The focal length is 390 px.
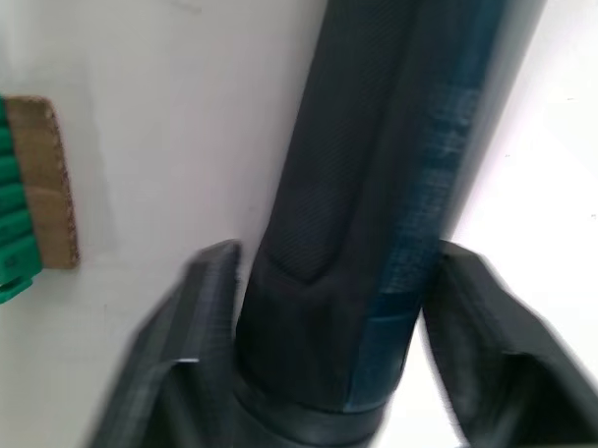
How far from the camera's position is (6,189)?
0.094m

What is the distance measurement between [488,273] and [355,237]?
0.028 metres

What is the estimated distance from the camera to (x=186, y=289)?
7.5 centimetres

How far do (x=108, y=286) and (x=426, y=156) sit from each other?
92 mm

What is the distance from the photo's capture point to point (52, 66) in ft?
0.294

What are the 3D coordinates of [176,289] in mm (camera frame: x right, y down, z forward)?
(-24, 13, 76)

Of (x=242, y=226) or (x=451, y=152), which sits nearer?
(x=451, y=152)

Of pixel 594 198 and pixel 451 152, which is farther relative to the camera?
pixel 594 198

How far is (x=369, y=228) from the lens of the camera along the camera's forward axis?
7.2 centimetres

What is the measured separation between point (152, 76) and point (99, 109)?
0.63 inches

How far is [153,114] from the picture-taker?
0.094m

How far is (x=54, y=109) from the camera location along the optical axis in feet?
0.305

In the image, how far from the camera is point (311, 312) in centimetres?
7.9

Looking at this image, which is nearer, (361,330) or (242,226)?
(361,330)

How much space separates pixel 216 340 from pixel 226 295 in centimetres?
1.2

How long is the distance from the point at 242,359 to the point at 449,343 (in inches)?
1.81

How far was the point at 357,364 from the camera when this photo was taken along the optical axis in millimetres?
77

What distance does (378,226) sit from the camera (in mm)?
71

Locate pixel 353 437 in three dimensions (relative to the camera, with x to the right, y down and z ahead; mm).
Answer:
(12, 47, 84)

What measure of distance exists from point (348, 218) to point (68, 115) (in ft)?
0.242

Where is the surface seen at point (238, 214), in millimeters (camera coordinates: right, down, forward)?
(-16, -2, 102)
